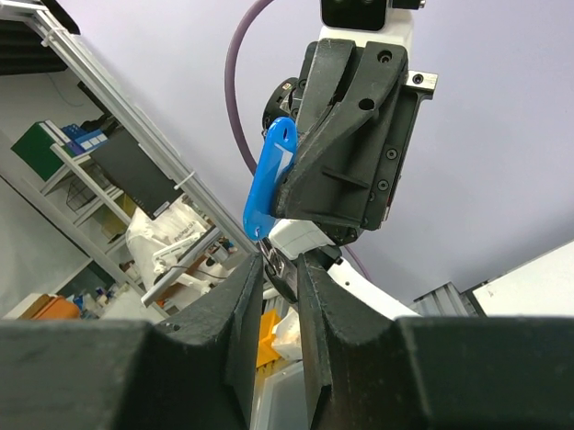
**Question:** Compared to the tag at [269, 180], how much farther from the lens is the surface at [360, 212]? I need it in mm.
**Answer:** 59

**Question:** Compute the depth difference, the surface at [361, 47] minus the surface at [212, 336]. I need it in mm.
**Answer:** 138

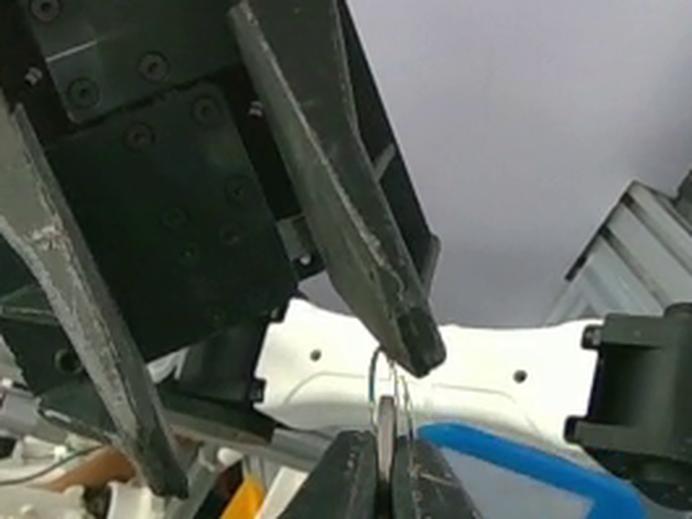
**Question:** Compared to the surface at [275, 290], how much farther from the lens is the surface at [667, 186]? I need it in mm.
**Answer:** 544

**Question:** Compute the depth difference, the surface at [223, 186] minus the surface at [356, 238]. I need it in mm.
**Answer:** 57

